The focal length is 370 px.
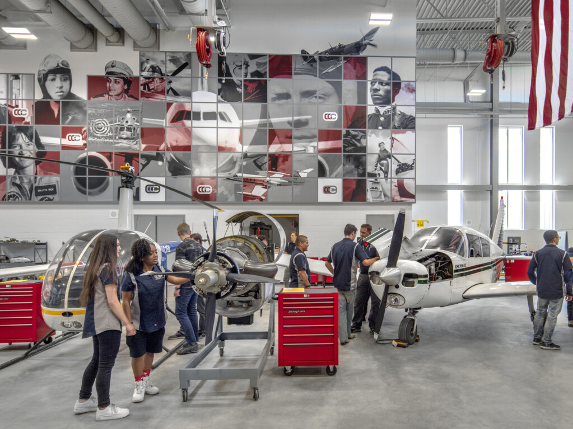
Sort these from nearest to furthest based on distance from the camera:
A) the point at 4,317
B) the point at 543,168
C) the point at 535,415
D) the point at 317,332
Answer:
1. the point at 535,415
2. the point at 317,332
3. the point at 4,317
4. the point at 543,168

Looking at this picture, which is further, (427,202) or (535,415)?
(427,202)

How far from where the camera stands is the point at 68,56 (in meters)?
14.8

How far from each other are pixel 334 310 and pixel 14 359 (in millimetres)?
4661

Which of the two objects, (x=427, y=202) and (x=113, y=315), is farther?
(x=427, y=202)

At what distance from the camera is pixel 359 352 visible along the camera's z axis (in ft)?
18.7

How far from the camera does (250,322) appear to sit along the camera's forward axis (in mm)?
6653

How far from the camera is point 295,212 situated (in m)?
13.9

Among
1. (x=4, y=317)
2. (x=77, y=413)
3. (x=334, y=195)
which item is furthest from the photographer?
(x=334, y=195)

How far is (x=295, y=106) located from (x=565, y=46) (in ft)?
29.8

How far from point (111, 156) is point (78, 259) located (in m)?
9.90

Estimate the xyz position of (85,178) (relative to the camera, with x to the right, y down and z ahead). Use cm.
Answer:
(-705, -129, 1440)

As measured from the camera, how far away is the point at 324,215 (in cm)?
1380

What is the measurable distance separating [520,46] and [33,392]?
2209 cm

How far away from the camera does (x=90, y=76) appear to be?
14.6 meters

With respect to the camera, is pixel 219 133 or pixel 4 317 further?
pixel 219 133

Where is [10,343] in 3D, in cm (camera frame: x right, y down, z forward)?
(-431, 206, 654)

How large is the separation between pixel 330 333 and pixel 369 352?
1.32 metres

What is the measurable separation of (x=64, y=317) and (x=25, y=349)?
6.60 ft

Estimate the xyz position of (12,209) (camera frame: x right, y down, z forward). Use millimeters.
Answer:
(-9468, -178, 14474)

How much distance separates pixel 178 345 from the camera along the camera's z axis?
6206 mm

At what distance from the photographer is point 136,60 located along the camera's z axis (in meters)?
14.6

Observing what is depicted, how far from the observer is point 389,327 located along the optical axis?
718 centimetres
